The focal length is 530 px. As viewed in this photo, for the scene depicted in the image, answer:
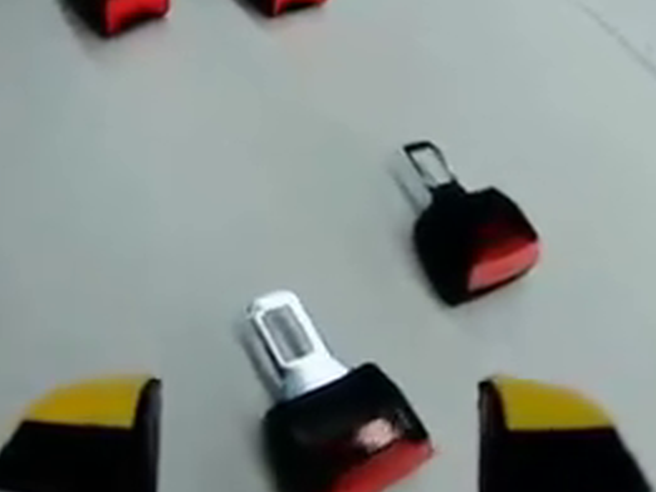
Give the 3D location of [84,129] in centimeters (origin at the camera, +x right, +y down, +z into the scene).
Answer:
(-12.5, -5.7, 24.8)

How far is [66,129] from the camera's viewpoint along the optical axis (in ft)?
0.805

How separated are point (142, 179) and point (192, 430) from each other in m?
0.121

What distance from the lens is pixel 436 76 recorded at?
330 millimetres

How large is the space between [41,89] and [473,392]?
0.270m

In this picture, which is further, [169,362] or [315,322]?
[315,322]

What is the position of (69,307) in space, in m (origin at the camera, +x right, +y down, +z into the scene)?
(-0.106, 0.029, 0.202)

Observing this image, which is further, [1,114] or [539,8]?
[539,8]

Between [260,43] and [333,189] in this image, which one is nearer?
[333,189]

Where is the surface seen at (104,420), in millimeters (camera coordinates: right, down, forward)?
(-41, 35, 91)

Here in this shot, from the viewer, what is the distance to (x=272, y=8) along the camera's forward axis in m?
0.315

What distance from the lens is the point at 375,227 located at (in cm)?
25.8

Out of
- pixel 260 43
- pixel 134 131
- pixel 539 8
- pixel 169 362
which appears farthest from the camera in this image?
pixel 539 8

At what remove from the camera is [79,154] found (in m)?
0.240

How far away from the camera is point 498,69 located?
0.352m

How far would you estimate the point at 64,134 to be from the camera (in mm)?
244

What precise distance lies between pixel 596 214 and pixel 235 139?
0.219 meters

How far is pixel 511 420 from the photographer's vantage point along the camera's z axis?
3.83 inches

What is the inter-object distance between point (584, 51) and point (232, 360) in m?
0.383

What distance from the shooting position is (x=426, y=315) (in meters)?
0.239

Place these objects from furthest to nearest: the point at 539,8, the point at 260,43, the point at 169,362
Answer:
the point at 539,8 > the point at 260,43 > the point at 169,362

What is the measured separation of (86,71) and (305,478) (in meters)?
0.240

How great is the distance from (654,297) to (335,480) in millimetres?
222
